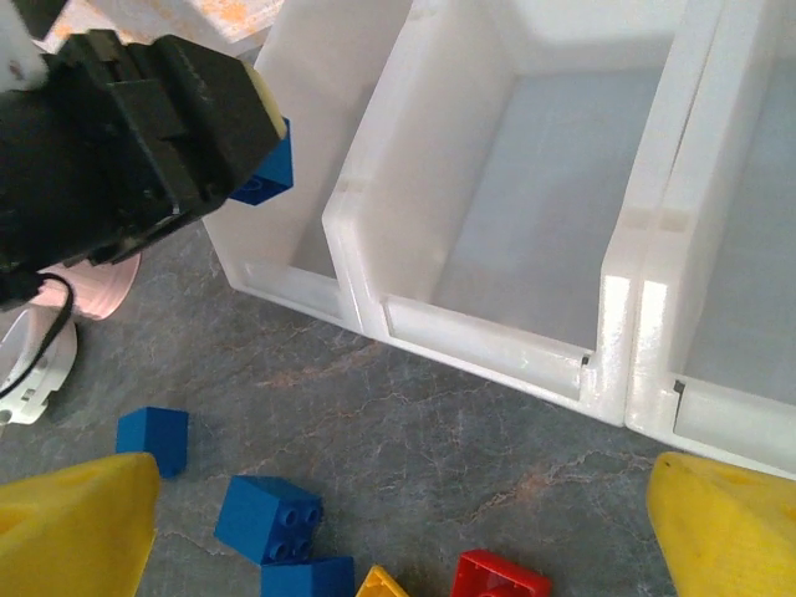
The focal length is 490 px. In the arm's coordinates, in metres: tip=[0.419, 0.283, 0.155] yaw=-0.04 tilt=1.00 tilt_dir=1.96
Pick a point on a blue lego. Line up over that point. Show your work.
Blue lego: pixel (151, 429)
Where the gripper would land: (583, 494)
Error right in the image ~ -0.260 m
Error up in the image ~ 0.042 m
Image right, in the arm's axes = (cos(yaw), sin(yaw)) = (cos(-0.04), sin(-0.04)) = (0.999, -0.040)
Image up, in the arm's axes = (-sin(yaw), cos(yaw)) = (0.040, 0.999)
Move = error right * image right + error up * image up = -0.260 * (0.999, -0.040) + 0.042 * (0.040, 0.999) = (-0.258, 0.052) m
New position = tip + move = (0.419, 0.283) + (-0.258, 0.052) = (0.161, 0.335) m
Distance to move = sqrt((-0.258)**2 + 0.052**2) = 0.263 m
Lined up before moving (within 0.02 m)? 0.263 >= 0.02, so no
